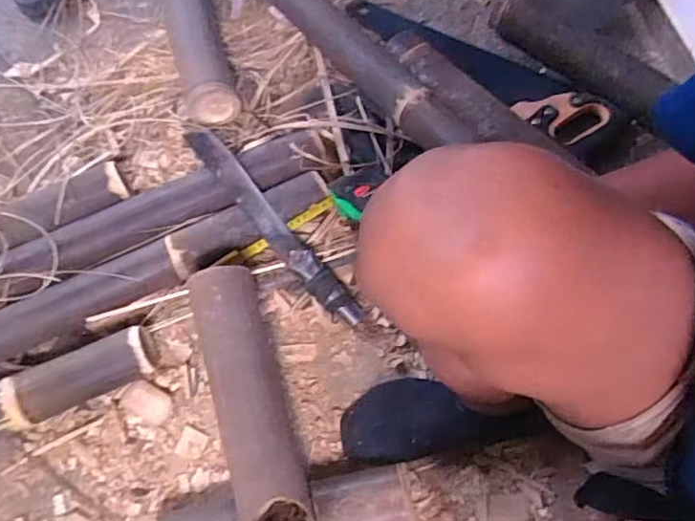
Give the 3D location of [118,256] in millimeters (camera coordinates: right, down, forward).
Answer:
(-293, -5, 726)

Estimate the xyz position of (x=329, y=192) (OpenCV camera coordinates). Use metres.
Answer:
(-0.024, -0.089, 0.738)

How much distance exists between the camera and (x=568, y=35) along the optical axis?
845 millimetres

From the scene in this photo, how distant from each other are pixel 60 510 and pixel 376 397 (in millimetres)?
385

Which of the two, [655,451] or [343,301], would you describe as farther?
[343,301]

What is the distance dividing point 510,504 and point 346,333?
0.275 metres

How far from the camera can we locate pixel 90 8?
0.943 meters

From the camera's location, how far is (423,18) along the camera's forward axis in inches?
36.30

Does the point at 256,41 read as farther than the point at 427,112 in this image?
Yes

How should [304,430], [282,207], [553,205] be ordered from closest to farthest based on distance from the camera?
[553,205], [304,430], [282,207]

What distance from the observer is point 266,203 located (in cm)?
73.1

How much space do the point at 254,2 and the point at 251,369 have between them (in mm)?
657

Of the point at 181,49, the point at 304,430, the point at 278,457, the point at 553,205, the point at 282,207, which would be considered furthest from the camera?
the point at 181,49

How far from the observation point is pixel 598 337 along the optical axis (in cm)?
28.0

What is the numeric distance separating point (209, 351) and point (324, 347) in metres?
0.165

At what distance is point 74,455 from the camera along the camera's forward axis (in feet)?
2.226

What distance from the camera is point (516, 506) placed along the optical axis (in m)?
0.629

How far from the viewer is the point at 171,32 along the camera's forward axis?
0.843 meters

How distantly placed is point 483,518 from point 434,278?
485 millimetres

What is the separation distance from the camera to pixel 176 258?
0.712 meters

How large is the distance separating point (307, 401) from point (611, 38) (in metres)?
0.690

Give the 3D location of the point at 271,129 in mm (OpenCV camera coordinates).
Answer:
(-105, -182, 785)

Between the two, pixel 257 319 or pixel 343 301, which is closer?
pixel 257 319
